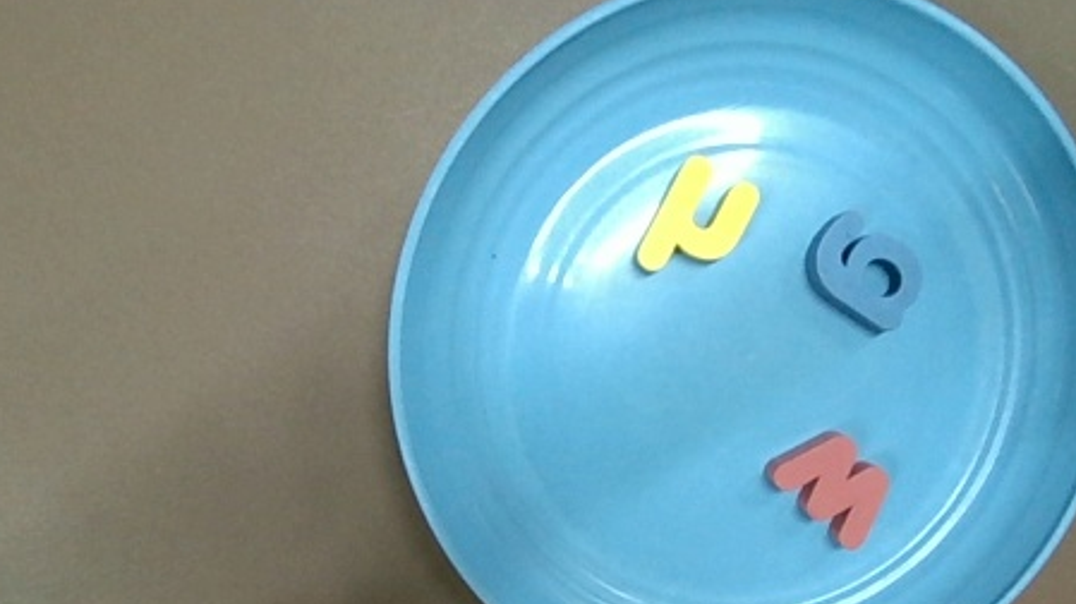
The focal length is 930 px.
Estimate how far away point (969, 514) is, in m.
0.270
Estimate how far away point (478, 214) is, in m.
0.240
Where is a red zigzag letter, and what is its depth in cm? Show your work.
Position in the image: (844, 487)
Edges: (798, 449), (875, 517)
Size in pixels = sqrt((875 - 798)**2 + (517 - 449)**2) = 103 px
True size ~ 3.1 cm
Distance = focal length * true size / size in pixels = 930 * 3.1 / 103 = 28.0 cm
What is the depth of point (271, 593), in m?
0.261
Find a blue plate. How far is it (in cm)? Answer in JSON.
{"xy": [597, 408], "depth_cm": 25.9}
